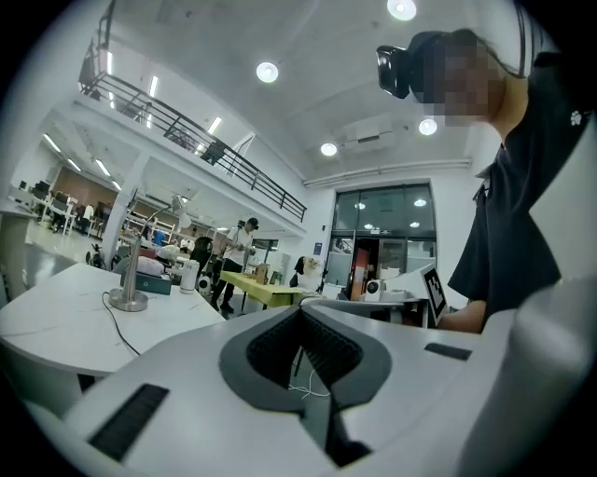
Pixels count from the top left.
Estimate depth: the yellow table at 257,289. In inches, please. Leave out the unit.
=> 58.2
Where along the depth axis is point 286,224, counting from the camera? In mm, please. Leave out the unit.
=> 4660
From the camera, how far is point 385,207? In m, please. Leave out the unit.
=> 4.214
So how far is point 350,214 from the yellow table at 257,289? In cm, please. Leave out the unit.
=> 432.4
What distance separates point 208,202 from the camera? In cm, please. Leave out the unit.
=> 362.4
